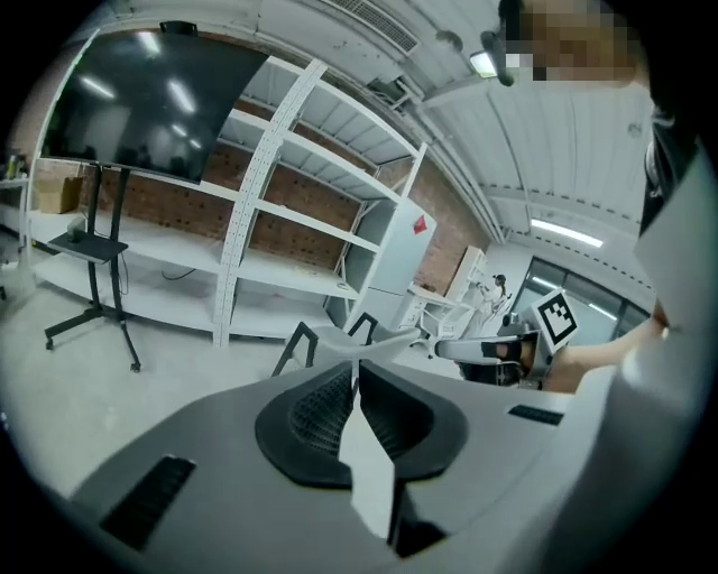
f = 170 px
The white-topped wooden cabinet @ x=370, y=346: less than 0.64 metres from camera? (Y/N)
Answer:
This photo doesn't show any white-topped wooden cabinet.
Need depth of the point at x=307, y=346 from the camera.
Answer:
Approximately 0.63 metres.
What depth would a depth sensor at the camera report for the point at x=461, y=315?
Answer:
Approximately 2.03 metres.
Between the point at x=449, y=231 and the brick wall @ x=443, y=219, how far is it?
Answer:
The distance is about 0.30 metres.
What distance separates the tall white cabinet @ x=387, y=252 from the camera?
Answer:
That's 1.38 metres.
